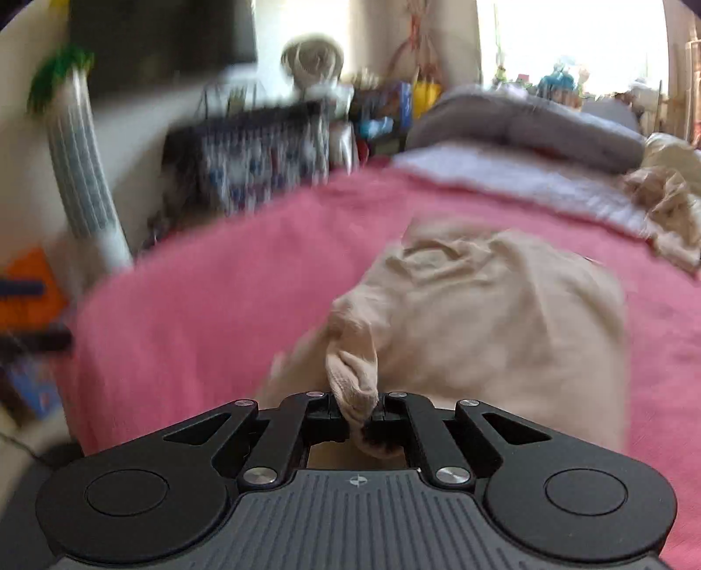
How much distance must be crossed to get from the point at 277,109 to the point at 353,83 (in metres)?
0.70

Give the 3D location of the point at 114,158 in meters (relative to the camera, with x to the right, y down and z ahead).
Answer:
(-0.942, -0.559, 0.917)

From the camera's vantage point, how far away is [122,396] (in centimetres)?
16.8

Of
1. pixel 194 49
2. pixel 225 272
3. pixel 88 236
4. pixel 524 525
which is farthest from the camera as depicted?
pixel 194 49

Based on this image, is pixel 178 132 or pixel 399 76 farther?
pixel 399 76

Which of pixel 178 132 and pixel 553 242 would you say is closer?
pixel 553 242

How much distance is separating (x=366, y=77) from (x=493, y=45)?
1252 mm

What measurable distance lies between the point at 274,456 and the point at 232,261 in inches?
10.08

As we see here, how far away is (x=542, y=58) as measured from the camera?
6.251 ft

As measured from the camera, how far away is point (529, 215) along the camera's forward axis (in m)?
0.40

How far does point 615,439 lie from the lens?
0.391 feet

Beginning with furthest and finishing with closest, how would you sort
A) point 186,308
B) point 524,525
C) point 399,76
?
point 399,76, point 186,308, point 524,525

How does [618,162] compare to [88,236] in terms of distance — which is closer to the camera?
[618,162]

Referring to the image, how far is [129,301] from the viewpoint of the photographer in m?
0.24

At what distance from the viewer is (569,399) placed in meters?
0.13

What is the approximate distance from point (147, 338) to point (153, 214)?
1240 millimetres

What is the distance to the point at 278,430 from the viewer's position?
0.07 metres

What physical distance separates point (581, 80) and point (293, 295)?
10.135 ft

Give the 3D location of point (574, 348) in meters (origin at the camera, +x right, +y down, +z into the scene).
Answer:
(0.121, 0.025, 0.153)

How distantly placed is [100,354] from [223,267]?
0.14 m

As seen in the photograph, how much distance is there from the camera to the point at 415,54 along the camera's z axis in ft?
6.13

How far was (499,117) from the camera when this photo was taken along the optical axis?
2.592 ft

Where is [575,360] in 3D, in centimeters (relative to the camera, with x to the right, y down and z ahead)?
(11.7, 3.1, 14.7)
